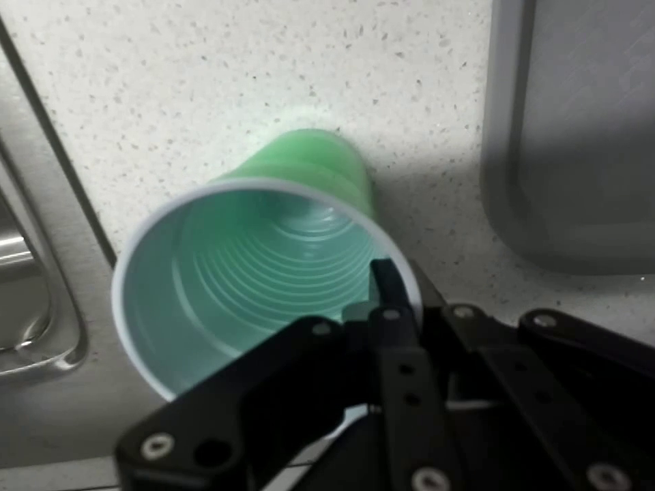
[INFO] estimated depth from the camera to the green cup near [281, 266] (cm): 22.9
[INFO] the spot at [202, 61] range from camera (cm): 22.6
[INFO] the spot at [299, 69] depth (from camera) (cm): 22.6
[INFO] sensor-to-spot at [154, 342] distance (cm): 16.4
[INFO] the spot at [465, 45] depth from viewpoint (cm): 22.0
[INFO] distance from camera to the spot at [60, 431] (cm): 34.6
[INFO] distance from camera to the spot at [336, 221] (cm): 24.7
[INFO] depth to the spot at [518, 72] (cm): 21.5
